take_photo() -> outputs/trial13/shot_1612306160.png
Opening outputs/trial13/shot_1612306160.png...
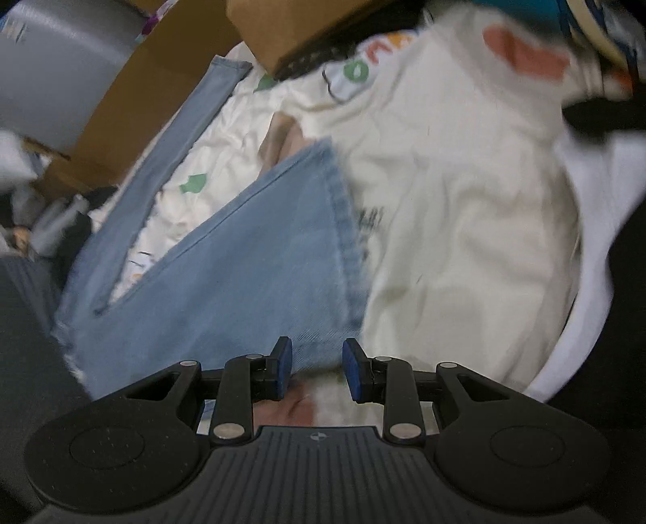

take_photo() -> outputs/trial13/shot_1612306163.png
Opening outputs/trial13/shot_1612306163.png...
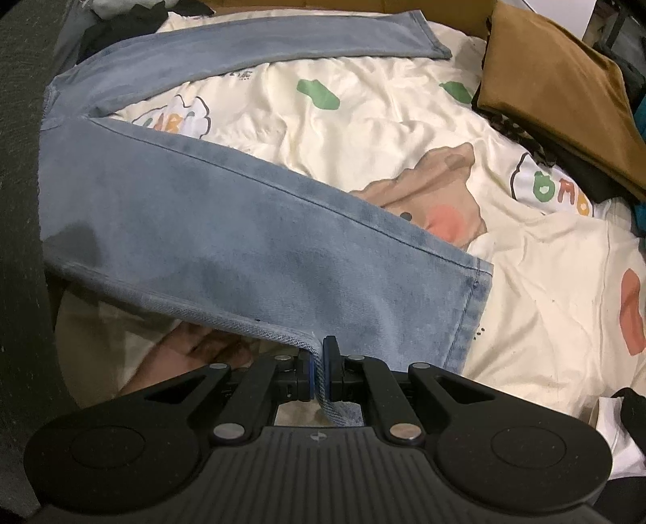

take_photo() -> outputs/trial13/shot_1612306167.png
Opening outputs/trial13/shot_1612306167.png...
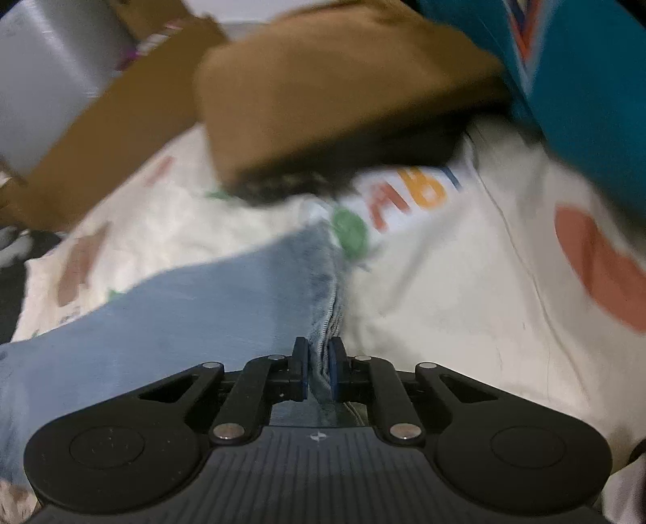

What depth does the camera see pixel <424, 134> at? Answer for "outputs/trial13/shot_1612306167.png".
20.9 centimeters

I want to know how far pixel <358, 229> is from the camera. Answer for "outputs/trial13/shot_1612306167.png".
21.0 centimeters

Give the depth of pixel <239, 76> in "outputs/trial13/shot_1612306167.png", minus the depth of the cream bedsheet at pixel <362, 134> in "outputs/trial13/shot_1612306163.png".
-6.2 centimeters

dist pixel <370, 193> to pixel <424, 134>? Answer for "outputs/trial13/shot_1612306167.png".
6.7 centimeters

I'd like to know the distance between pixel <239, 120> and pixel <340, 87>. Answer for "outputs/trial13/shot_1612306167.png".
9.2 centimeters

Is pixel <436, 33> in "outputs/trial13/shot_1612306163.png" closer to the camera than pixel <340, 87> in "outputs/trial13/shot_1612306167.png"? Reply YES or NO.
NO

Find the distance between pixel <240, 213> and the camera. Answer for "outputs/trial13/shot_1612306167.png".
26.5 centimeters

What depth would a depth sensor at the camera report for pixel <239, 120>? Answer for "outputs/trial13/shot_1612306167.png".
23.9 centimeters

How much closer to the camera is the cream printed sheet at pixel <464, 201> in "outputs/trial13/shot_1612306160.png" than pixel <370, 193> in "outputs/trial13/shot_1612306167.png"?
3.0 centimeters

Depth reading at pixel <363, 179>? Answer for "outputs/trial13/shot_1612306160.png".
24.9 centimeters

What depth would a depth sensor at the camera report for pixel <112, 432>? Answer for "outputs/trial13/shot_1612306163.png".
4.5 centimeters

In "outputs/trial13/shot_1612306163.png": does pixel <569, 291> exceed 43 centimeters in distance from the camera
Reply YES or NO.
NO

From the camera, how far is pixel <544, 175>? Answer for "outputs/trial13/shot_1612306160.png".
15.8 centimeters

